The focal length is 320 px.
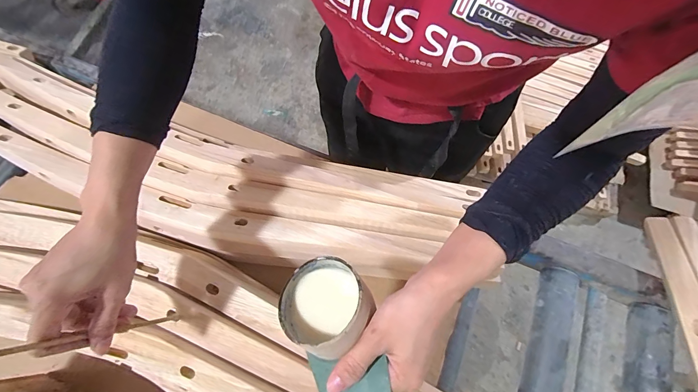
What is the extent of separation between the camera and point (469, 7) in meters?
0.20

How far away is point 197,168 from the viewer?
48.0cm

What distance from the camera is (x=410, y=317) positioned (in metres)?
0.26

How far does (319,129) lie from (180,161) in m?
1.04

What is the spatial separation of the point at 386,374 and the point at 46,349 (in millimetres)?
287

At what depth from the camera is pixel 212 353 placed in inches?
14.72

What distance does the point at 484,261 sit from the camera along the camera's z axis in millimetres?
279

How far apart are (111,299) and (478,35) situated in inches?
14.75

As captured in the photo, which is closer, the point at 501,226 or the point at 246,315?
the point at 501,226

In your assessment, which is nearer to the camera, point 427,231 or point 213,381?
point 213,381

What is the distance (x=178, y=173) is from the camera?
47.3 cm

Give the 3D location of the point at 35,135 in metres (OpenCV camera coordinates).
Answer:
(-0.530, -0.102, 0.517)

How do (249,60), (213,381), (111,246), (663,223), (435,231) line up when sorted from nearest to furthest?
(111,246) < (213,381) < (435,231) < (663,223) < (249,60)

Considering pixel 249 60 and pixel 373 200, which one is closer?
pixel 373 200

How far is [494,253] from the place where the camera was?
282 mm

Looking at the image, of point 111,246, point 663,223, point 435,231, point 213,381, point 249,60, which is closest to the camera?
point 111,246

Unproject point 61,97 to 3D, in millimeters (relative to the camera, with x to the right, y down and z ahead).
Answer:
(-524, -178, 559)

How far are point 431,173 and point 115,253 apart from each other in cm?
47.4

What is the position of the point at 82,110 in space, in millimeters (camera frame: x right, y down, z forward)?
(-481, -155, 555)

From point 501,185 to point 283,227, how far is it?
27.8cm

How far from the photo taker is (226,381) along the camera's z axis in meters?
0.36

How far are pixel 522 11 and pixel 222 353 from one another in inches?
17.47

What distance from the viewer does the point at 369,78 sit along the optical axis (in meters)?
0.37
